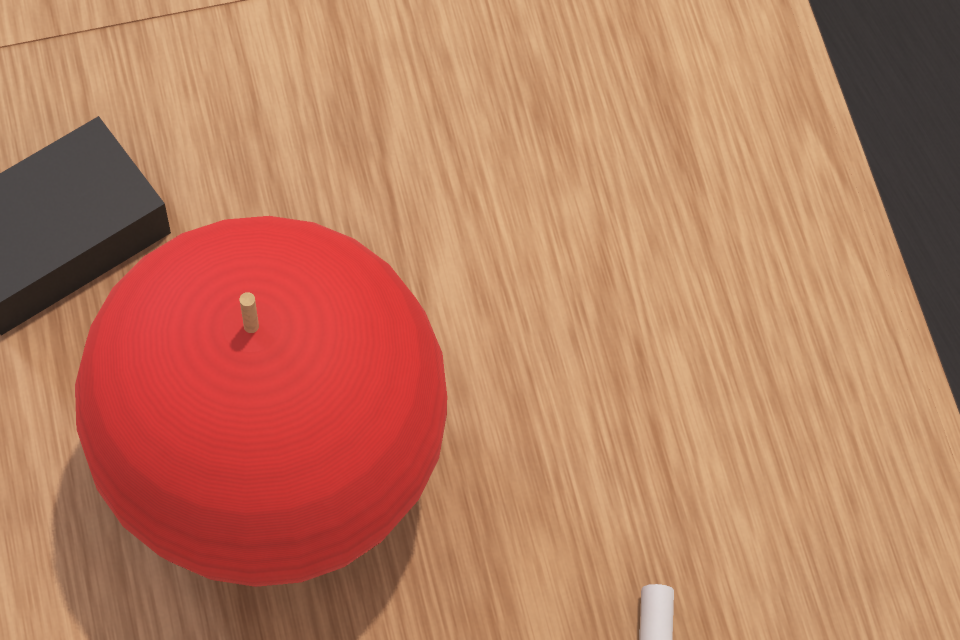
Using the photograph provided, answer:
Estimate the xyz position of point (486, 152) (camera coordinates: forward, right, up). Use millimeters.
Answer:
(470, 1, 34)

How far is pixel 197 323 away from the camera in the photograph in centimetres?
38.6

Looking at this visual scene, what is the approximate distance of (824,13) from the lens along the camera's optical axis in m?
2.213

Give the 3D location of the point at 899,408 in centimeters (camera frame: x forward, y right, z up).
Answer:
(44.7, 8.1, -1.7)

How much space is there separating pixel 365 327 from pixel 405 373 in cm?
1.1

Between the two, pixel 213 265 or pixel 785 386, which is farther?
pixel 785 386

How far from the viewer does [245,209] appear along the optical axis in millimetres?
463

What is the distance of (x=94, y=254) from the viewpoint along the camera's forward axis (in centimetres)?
44.7

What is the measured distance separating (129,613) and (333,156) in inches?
4.04

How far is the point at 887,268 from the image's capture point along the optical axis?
0.460 m

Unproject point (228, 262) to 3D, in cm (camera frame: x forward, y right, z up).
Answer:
(39.2, -4.2, 1.0)

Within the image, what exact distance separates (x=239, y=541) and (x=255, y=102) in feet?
0.386

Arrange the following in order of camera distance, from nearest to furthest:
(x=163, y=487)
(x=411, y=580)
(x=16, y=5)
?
(x=163, y=487)
(x=411, y=580)
(x=16, y=5)

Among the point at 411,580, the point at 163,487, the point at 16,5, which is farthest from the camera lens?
the point at 16,5

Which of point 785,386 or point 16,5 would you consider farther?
point 16,5

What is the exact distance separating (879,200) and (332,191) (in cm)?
11.0

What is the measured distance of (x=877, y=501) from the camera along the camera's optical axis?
0.439 m

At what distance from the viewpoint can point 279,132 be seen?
0.471 metres

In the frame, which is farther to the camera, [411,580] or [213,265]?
[411,580]

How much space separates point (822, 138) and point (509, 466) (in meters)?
0.097

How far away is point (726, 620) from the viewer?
0.428m

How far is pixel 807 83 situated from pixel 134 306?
159 mm

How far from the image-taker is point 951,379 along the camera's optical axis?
204.9 centimetres
